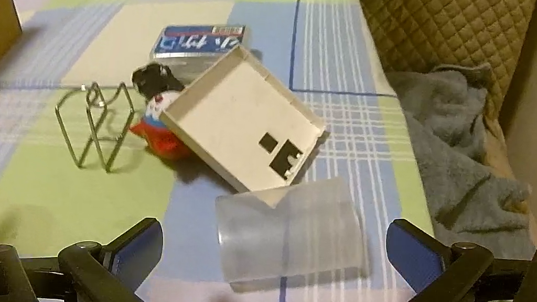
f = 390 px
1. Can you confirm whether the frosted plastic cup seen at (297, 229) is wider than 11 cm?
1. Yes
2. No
2. No
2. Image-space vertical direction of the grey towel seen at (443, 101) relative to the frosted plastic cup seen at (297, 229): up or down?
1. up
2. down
1. up
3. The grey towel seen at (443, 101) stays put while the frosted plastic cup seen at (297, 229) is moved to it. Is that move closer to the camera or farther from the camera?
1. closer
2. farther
2. farther
